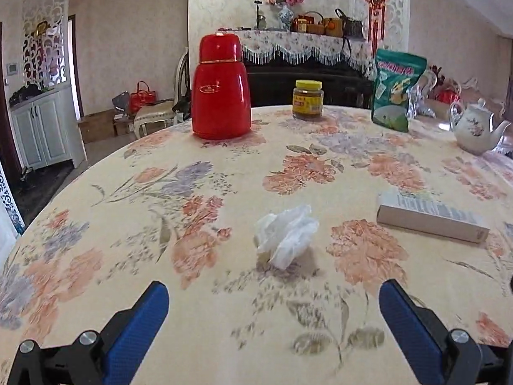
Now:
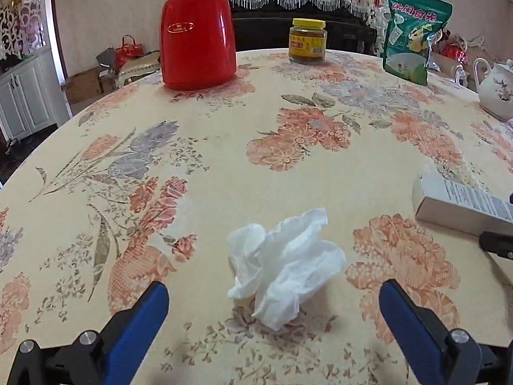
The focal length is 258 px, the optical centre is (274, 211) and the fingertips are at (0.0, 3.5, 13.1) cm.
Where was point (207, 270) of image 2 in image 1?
[239, 245]
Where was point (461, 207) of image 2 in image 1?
[408, 210]
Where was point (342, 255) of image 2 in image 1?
[318, 224]
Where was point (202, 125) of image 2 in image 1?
[229, 165]
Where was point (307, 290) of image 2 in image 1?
[300, 243]
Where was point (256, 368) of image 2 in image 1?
[270, 293]
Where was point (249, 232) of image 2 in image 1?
[267, 217]
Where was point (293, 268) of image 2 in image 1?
[292, 232]
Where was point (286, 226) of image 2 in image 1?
[288, 212]
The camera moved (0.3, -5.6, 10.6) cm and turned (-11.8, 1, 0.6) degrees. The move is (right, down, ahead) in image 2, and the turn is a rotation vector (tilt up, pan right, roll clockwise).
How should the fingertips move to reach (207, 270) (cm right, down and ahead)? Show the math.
Match in image 1: (239, 245)
Lens distortion: small
Corrected for the turn = (239, 245) rotated by (11.8, -1, -0.6) degrees = (235, 192)
Parallax in y = 192 - 270 = -78 px
Pixels from centre = 192 - 211 = -19 px
Depth = (focal length * move down - pixels from centre * move ahead) / parallax = (258 * (-5.6) - (-19) * 10.6) / (-78) = (-1444.8 - (-201.4)) / (-78) = -1243.4 / (-78) = 15.9 cm
Right of the camera: about -4.3 cm
Down from the camera: about 3.8 cm
Offset = (right, down, depth) - fingertips = (-4.3, 3.8, 15.9) - (0.0, 3.5, 13.1) = (-4.3, 0.3, 2.8) cm
Would closing now pinch that exact spot? no
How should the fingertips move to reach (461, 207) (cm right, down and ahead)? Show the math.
Match in image 1: (408, 210)
Lens distortion: too large to triangulate
Depth by eye: about 16.9 cm
Right of the camera: about 15.2 cm
Down from the camera: about -0.4 cm
Offset = (right, down, depth) - fingertips = (15.2, -0.4, 16.9) - (0.0, 3.5, 13.1) = (15.2, -3.9, 3.8) cm
Would closing now pinch that exact spot? no
